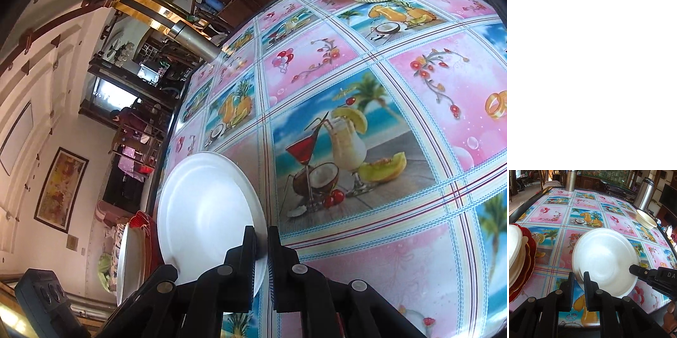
[request] how far away is the cream bowl at column 646, row 220 from the camera in this shot
Give it in centimeters.
[reply] Approx. 35.8 centimeters
[request] how far away is the patterned table at column 587, row 210 from the camera in this shot
Give it in centimeters.
[reply] Approx. 34.6 centimeters
[request] Is it pixel column 558, row 206 or the white plate at column 604, row 263 that's farther from the camera?
[reply] Pixel column 558, row 206
[request] Which is further off, pixel column 634, row 194 or pixel column 615, row 252?
[reply] Pixel column 634, row 194
[request] What's the camera's distance to pixel column 599, row 218 (centimeters)?
[reply] Approx. 32.5 centimeters
[request] Given pixel column 604, row 178 and pixel column 566, row 211, return the one closer to the camera.
[reply] Pixel column 566, row 211
[request] What's the z-distance of pixel column 595, row 180 from the camera (centimeters)?
[reply] Approx. 235.7 centimeters
